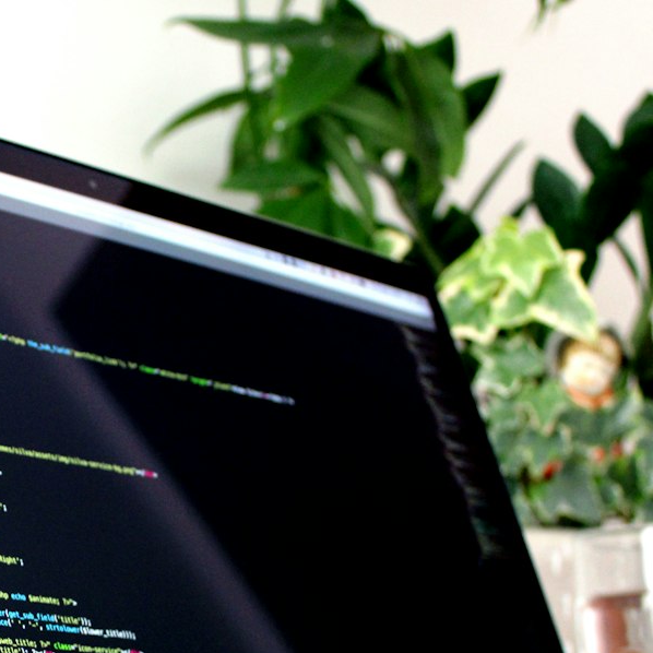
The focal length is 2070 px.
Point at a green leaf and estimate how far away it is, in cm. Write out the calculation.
Position in the image: (431, 118)
Opposite edges: (420, 46), (435, 200)
Size in the image = sqrt((435 - 420)^2 + (200 - 46)^2) = 155 px
Real size ≈ 4.6 cm
Depth = focal length * real size / size in the image = 2070 * 4.6 / 155 = 61.4 cm
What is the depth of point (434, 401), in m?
0.45
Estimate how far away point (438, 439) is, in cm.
44.4
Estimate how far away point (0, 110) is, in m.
0.57
